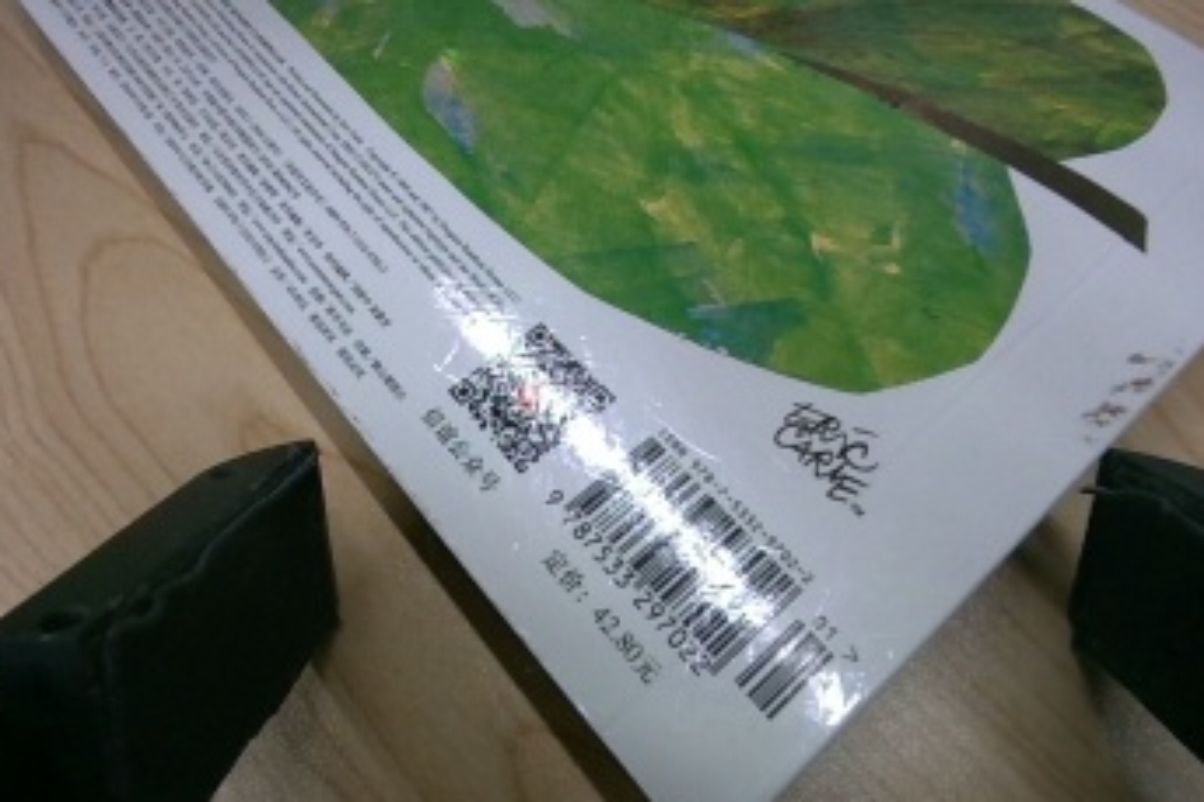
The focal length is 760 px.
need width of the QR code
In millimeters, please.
Approximately 12mm.
